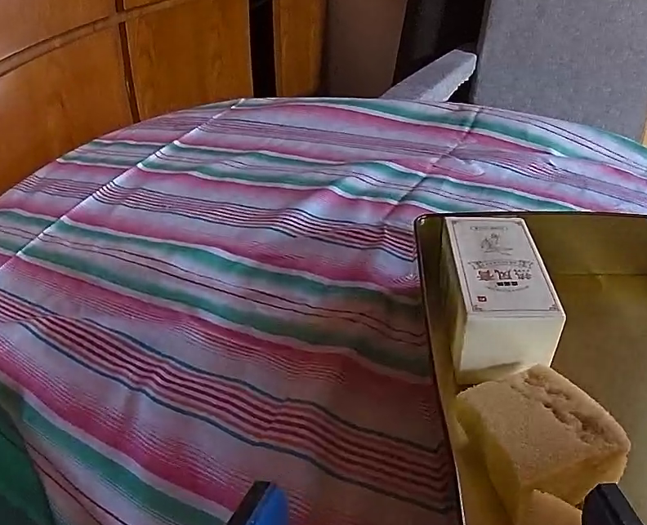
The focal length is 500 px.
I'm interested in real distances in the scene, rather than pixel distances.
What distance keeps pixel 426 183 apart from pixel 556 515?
14.31 inches

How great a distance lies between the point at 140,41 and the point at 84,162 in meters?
0.328

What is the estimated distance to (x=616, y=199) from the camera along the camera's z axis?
420 mm

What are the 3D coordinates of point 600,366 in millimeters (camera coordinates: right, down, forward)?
(161, 58, 257)

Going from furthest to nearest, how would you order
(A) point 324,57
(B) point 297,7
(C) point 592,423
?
(A) point 324,57
(B) point 297,7
(C) point 592,423

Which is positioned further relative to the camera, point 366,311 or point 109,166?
point 109,166

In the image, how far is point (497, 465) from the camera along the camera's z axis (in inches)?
7.16

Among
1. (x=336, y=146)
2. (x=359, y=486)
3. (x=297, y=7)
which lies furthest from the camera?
(x=297, y=7)

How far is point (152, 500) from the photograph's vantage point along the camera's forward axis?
0.218 metres

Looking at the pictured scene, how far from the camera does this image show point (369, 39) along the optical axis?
4.454ft

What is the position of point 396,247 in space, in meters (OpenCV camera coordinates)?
(0.054, -0.011, 0.370)

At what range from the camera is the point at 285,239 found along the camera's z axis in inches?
15.62

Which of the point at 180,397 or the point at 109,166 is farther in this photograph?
the point at 109,166

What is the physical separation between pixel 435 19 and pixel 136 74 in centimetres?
65.7

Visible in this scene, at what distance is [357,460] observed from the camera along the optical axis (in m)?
0.227

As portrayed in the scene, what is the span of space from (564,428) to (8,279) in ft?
1.509

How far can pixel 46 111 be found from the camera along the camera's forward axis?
67.1 cm

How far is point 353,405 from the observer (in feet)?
0.837

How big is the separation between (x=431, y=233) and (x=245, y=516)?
237 mm

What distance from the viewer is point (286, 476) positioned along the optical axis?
8.79 inches

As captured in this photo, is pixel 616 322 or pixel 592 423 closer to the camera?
pixel 592 423

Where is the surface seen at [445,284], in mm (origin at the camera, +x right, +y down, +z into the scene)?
(67, 12, 272)

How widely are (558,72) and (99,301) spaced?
0.946 metres
